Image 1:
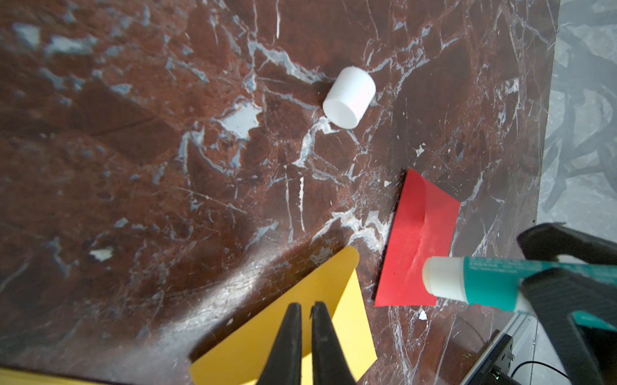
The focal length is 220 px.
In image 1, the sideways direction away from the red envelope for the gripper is left.
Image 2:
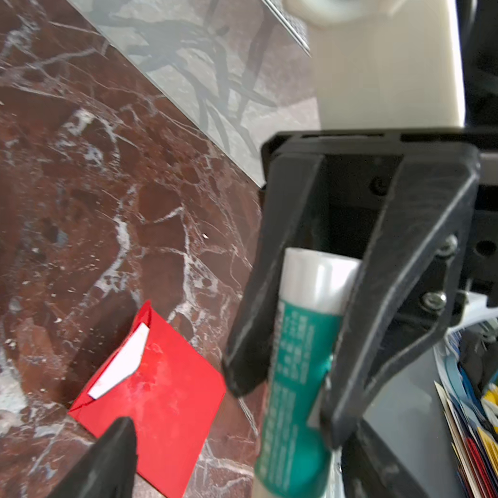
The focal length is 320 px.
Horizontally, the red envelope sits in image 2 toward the left.
